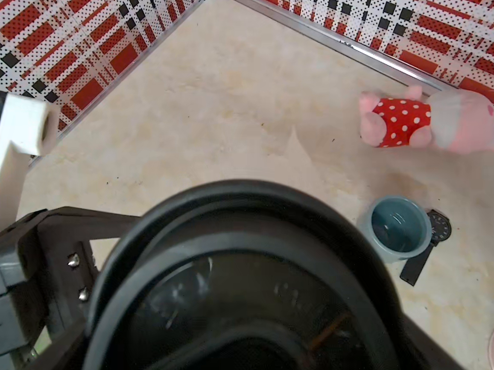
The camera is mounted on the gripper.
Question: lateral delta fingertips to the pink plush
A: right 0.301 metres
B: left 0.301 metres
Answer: A: right 0.301 metres

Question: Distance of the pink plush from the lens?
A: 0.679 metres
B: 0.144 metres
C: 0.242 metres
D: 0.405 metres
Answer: D: 0.405 metres

